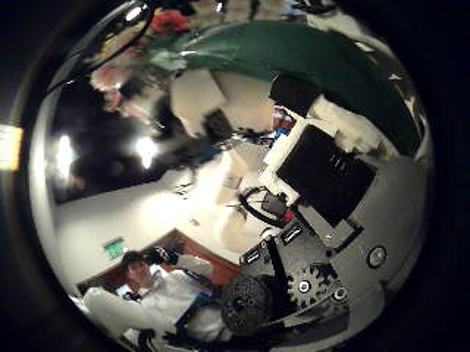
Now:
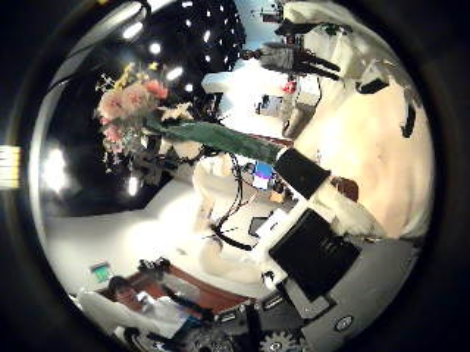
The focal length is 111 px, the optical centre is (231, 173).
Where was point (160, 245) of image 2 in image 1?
[175, 216]
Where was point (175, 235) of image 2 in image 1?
[189, 206]
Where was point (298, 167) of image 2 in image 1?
on the gripper
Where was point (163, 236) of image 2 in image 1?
[178, 207]
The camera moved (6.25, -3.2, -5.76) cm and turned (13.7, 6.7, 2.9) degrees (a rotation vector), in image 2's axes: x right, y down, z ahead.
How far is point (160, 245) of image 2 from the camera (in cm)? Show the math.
In image 1: (175, 216)
Lens distortion: too large to triangulate
Depth ≈ 147.7 cm
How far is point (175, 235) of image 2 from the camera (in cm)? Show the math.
In image 1: (189, 206)
Lens distortion: too large to triangulate
Depth ≈ 182.7 cm
